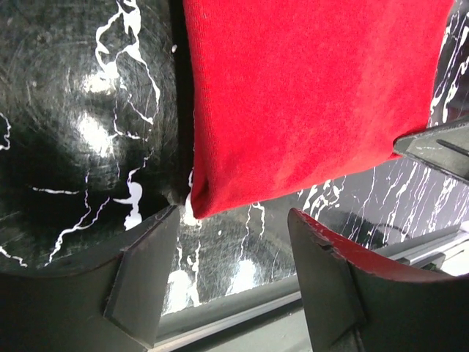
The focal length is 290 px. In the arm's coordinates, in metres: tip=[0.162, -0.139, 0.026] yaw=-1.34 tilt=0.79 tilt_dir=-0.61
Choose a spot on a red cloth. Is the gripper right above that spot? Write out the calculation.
Red cloth: at (310, 87)
Where the gripper would land: (224, 210)
Offset right in the picture ≈ 0.059 m
Offset up in the picture ≈ 0.062 m
Picture right, in the arm's axes = (cos(yaw), sin(yaw)) = (cos(-1.34), sin(-1.34)) = (0.229, -0.973)
Picture up, in the arm's axes = (-sin(yaw), cos(yaw)) = (0.973, 0.229)
Move = offset right * picture right + offset up * picture up = 0.059 * (0.229, -0.973) + 0.062 * (0.973, 0.229) = (0.074, -0.043) m
Goal = tip + move = (0.162, -0.139) + (0.074, -0.043) = (0.236, -0.182) m
Distance to move = sqrt(0.074^2 + (-0.043)^2) = 0.086 m
Lined up (within 0.02 m)? 0.086 >= 0.02, so no
